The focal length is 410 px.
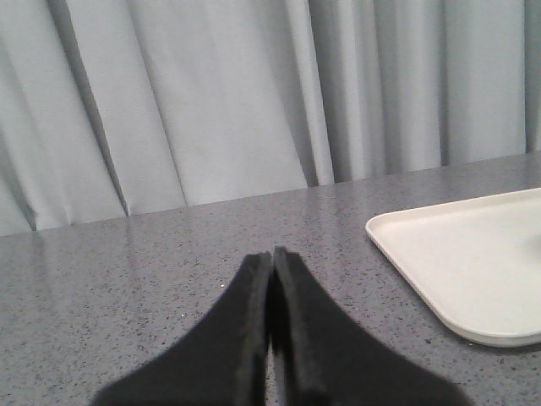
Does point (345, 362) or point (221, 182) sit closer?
point (345, 362)

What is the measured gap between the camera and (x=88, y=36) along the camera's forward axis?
0.550 metres

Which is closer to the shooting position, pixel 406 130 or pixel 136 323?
pixel 136 323

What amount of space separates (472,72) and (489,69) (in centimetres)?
2.2

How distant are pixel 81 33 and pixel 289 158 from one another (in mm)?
330

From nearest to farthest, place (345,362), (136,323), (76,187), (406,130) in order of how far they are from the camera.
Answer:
(345,362), (136,323), (76,187), (406,130)

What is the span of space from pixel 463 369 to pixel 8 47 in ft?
2.055

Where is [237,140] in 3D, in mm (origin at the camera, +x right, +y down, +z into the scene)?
(-51, -65, 621)

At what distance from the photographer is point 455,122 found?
2.215ft

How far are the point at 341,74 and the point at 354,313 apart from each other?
0.417 meters

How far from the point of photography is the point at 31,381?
283mm

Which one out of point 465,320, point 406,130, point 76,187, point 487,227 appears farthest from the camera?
point 406,130

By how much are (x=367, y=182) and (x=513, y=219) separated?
0.761 feet

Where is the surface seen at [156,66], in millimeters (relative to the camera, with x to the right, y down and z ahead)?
(-164, -169, 597)

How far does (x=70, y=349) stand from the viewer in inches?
12.29

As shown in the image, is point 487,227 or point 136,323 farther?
point 487,227

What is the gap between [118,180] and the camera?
0.622 m

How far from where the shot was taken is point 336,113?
0.646 metres

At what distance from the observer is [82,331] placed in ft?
1.103

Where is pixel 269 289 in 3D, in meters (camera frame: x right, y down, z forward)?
(0.000, 0.026, 0.102)

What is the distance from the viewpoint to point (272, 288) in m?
0.104

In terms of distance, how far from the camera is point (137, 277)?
1.374ft

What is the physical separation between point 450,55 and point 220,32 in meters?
0.358
